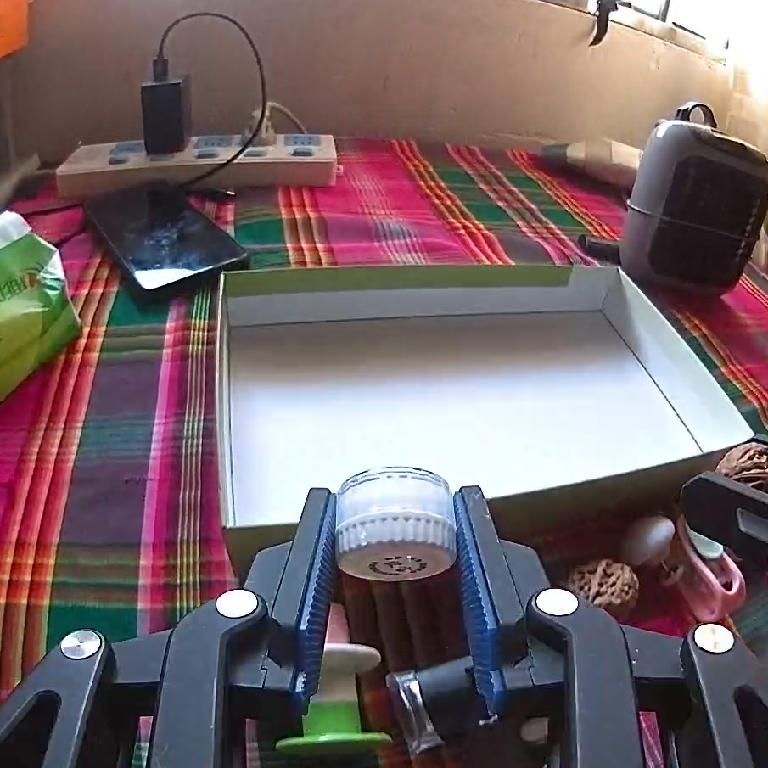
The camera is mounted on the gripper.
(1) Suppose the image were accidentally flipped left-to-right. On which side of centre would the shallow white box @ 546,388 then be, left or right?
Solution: Left.
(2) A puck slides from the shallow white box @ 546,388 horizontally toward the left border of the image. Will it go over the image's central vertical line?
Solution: Yes.
